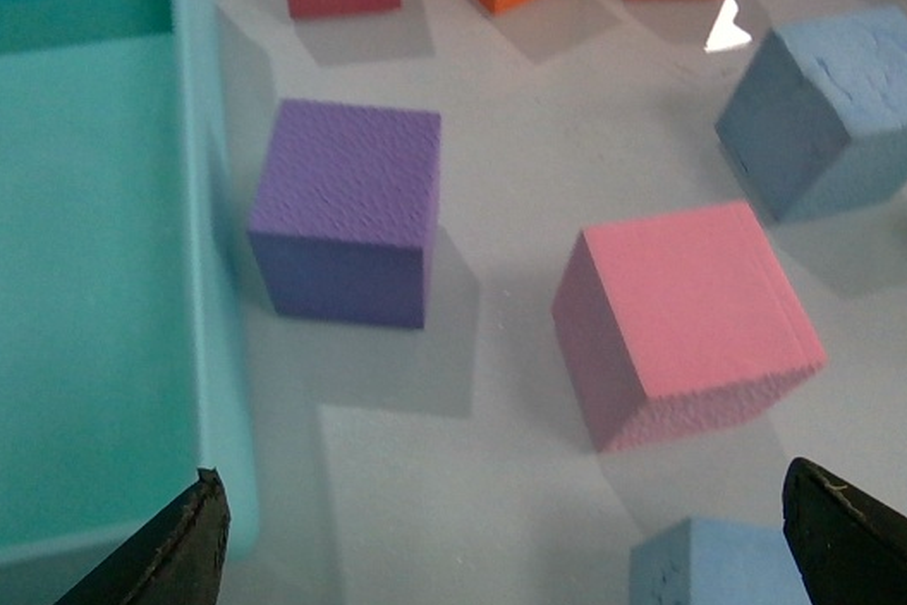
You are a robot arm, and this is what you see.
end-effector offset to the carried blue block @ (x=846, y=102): 151 mm right, 13 mm up, 186 mm forward.
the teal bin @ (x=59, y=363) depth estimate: 263 mm.
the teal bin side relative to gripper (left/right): Left.
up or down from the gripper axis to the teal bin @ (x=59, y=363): Down.
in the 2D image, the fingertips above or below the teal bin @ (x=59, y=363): Below.
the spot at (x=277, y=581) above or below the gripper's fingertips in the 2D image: Below.
